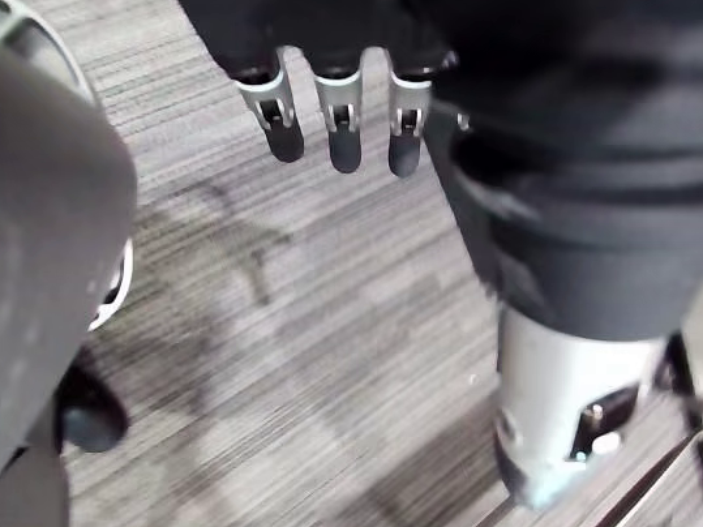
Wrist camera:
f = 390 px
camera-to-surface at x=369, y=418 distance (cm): 67.1
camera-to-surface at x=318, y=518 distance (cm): 65.8
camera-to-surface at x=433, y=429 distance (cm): 70.7
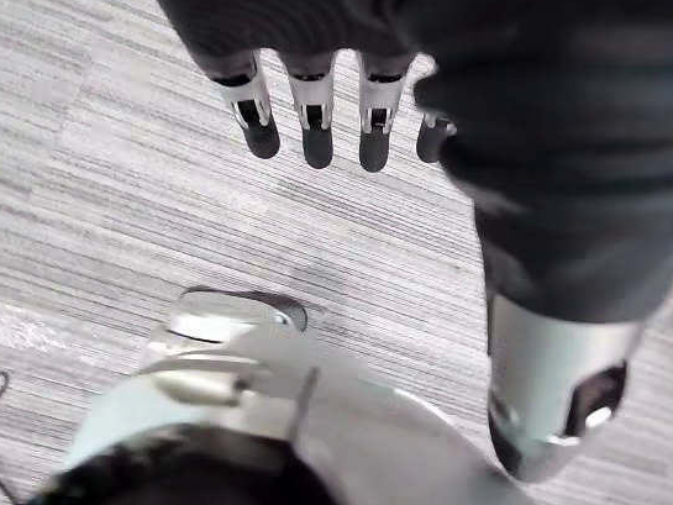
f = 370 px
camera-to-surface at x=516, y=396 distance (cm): 7.7
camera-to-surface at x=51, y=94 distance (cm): 53.6
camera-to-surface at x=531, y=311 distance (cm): 6.5
